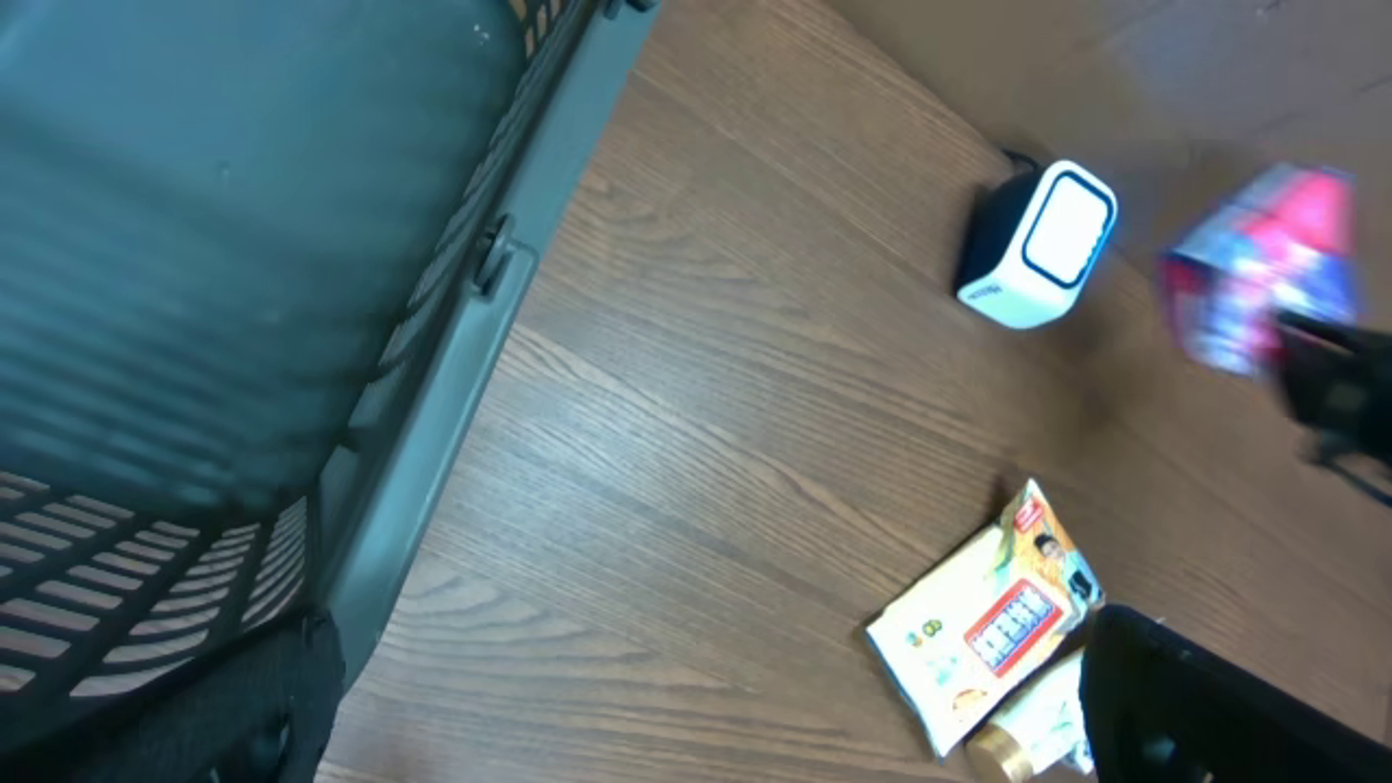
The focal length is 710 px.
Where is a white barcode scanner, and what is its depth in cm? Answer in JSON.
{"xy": [1047, 218], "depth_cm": 57.5}
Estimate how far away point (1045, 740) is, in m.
0.578
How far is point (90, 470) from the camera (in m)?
0.348
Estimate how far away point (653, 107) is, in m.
0.525
